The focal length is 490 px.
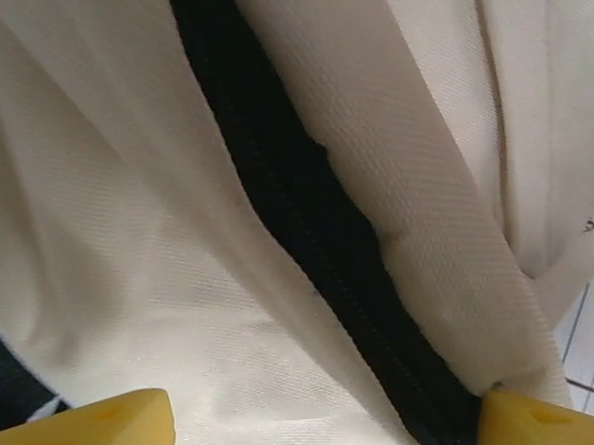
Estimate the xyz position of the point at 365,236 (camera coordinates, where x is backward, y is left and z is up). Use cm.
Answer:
(-9.1, -1.3, -0.3)

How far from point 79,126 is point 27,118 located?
0.011 metres

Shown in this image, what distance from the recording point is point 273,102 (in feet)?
0.285

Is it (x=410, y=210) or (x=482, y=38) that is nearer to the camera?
(x=410, y=210)

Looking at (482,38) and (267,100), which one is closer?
(267,100)

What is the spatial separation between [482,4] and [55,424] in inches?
6.70

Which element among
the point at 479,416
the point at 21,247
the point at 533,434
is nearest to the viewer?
the point at 533,434

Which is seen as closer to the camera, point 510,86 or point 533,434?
point 533,434

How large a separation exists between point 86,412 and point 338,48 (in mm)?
74

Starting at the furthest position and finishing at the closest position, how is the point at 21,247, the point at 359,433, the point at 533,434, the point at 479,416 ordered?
the point at 359,433 > the point at 21,247 > the point at 479,416 > the point at 533,434

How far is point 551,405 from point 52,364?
112 millimetres

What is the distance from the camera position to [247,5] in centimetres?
8.1

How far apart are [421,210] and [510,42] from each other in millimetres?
126

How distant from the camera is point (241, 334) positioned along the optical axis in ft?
0.447

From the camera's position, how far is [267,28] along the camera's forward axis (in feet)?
0.267

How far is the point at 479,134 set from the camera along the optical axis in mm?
196

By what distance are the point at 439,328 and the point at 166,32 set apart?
7.0cm

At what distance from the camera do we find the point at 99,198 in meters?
0.112

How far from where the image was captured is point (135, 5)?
7.8 cm

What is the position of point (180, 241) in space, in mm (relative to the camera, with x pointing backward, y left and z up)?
(-121, 29, -5)

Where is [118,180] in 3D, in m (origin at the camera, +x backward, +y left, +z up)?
(-0.112, 0.040, 0.010)

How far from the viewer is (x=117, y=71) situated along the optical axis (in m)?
0.081

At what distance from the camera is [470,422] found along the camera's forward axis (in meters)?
0.094
